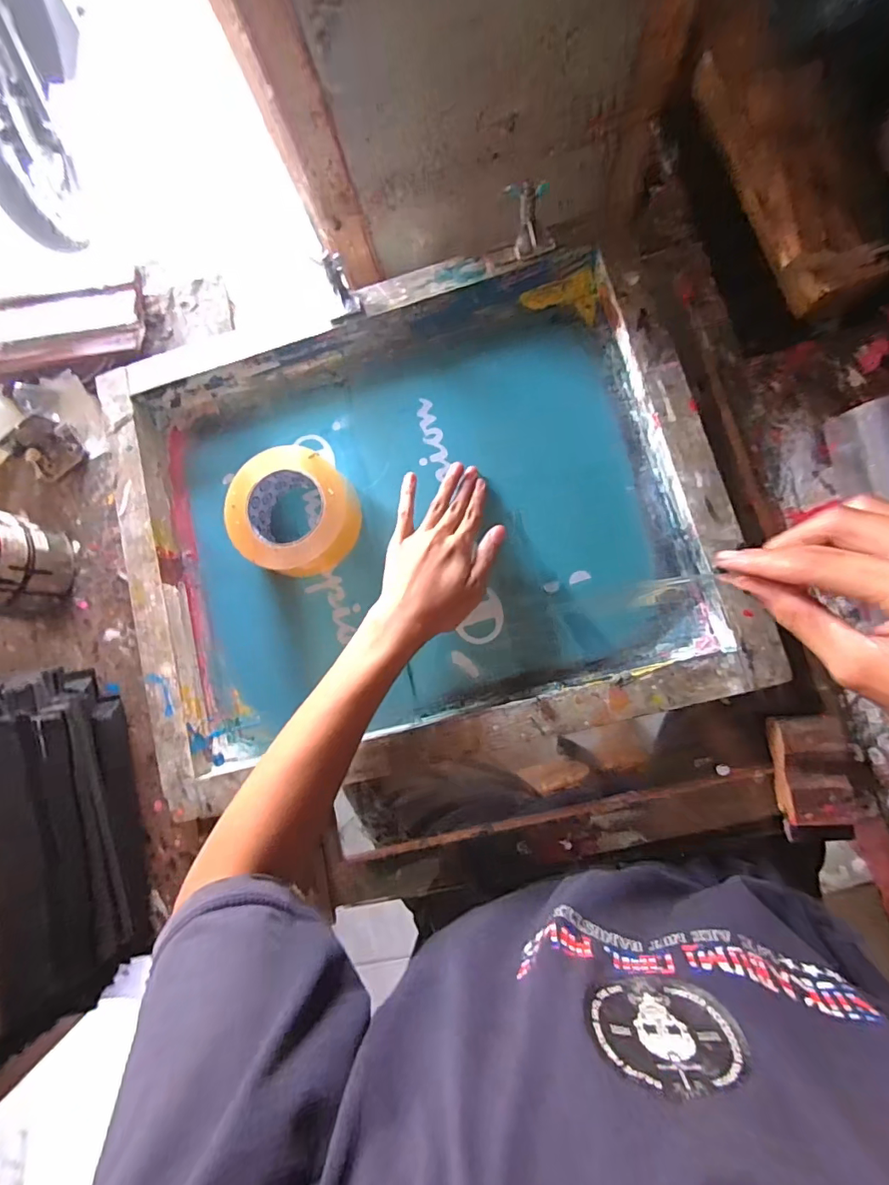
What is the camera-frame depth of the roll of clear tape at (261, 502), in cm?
49.4
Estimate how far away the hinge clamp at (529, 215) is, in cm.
46.4
